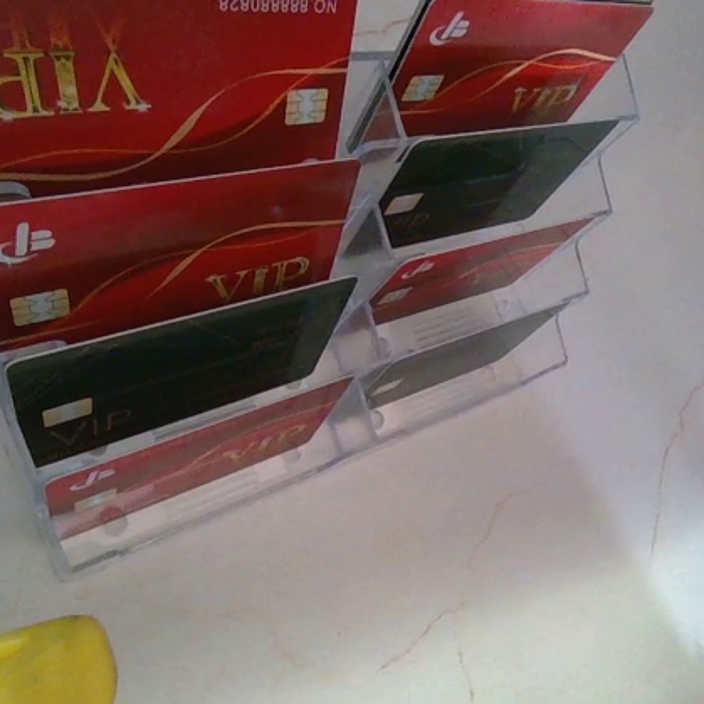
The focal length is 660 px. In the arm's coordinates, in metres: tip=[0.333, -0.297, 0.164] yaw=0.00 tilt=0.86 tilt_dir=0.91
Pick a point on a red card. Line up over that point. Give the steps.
Red card: pixel (79, 267)
Where the gripper would land: (178, 588)
Offset right in the picture ≈ -0.044 m
Offset up in the picture ≈ 0.071 m
Picture right, in the arm's axes = (cos(yaw), sin(yaw)) = (cos(0.00), sin(0.00)) = (1.000, 0.000)
Picture up, in the arm's axes = (-sin(yaw), cos(yaw)) = (0.000, 1.000)
Move = offset right · picture right + offset up · picture up = -0.044 · (1.000, 0.000) + 0.071 · (0.000, 1.000) = (-0.044, 0.071) m
Target = tip + move = (0.333, -0.297) + (-0.044, 0.071) = (0.289, -0.226) m
Distance to move = √((-0.044)² + 0.071²) = 0.084 m
Lined up before the move (within 0.02 m)? 0.084 ≥ 0.02, so no
